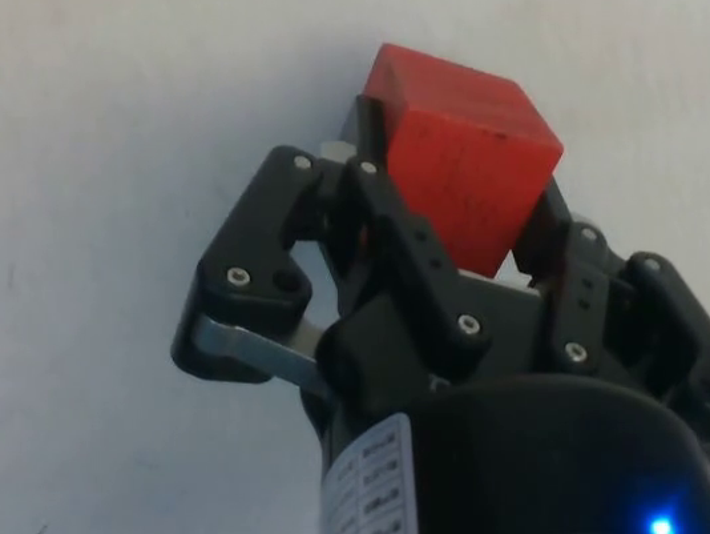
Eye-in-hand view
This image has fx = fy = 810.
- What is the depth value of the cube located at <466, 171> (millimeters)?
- Approx. 219 millimeters.
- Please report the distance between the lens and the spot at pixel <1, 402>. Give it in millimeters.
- Approx. 384 millimeters.
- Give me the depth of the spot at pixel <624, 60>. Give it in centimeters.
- Approx. 32.6 centimeters.
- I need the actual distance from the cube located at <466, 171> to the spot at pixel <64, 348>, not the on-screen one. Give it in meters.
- Approx. 0.231 meters.
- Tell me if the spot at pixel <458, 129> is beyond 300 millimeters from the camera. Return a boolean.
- False
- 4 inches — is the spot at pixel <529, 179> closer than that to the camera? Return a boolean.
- False
